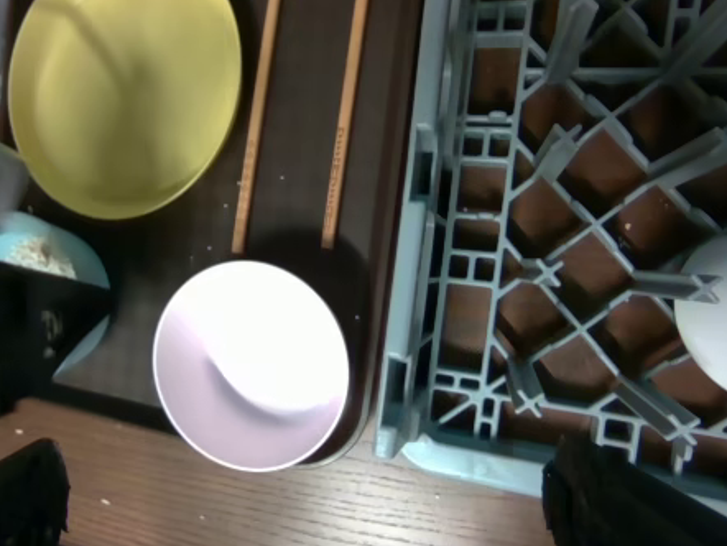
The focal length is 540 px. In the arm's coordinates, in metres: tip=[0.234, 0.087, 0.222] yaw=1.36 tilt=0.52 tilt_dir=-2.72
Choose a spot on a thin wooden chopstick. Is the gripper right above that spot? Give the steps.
Thin wooden chopstick: at (260, 87)
Where the gripper would land: (406, 366)
Offset right in the picture ≈ -0.103 m
Offset up in the picture ≈ 0.160 m
Picture right, in the arm's axes = (cos(yaw), sin(yaw)) = (cos(1.36), sin(1.36)) = (0.209, 0.978)
Picture up, in the arm's axes = (-sin(yaw), cos(yaw)) = (-0.978, 0.209)
Move = offset right × picture right + offset up × picture up = -0.103 × (0.209, 0.978) + 0.160 × (-0.978, 0.209) = (-0.178, -0.067) m
Goal = tip + move = (0.234, 0.087) + (-0.178, -0.067) = (0.056, 0.020) m
Length of the move = √((-0.178)² + (-0.067)²) = 0.190 m
Lined up (within 0.02 m)? 0.190 ≥ 0.02, so no
